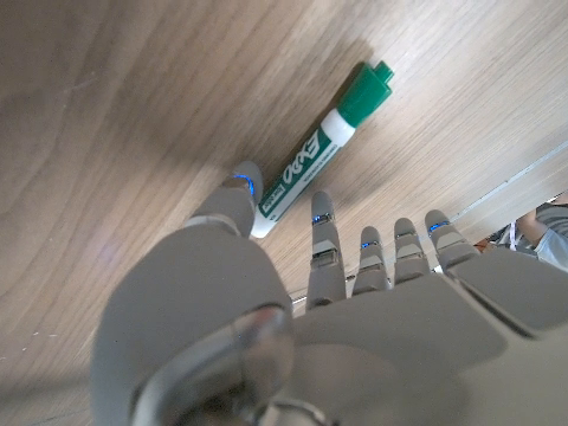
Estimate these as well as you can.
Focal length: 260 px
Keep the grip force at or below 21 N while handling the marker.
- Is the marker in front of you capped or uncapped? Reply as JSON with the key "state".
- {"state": "capped"}
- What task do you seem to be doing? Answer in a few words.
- Picking up a marker
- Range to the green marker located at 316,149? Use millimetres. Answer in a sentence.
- From the viewpoint of this photo, the green marker located at 316,149 is 143 millimeters away.
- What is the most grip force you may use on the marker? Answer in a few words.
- 21 N
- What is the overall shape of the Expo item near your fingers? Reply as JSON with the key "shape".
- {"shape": "cylindrical"}
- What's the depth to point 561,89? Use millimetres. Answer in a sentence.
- Point 561,89 sits 203 millimeters from the camera.
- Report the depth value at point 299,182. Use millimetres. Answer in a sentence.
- The scene depth at point 299,182 is 155 millimeters.
